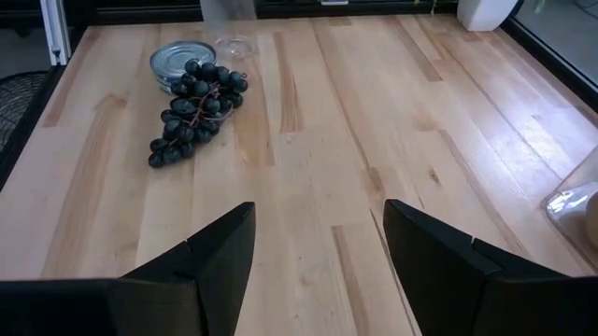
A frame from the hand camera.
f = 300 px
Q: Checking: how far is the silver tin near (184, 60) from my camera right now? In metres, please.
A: 0.398 m.
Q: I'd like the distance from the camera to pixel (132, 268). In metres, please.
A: 0.259 m.
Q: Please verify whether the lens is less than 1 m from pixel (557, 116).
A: Yes.
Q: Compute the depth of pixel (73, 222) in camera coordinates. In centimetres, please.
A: 28.2 cm.
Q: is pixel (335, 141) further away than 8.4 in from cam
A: Yes.
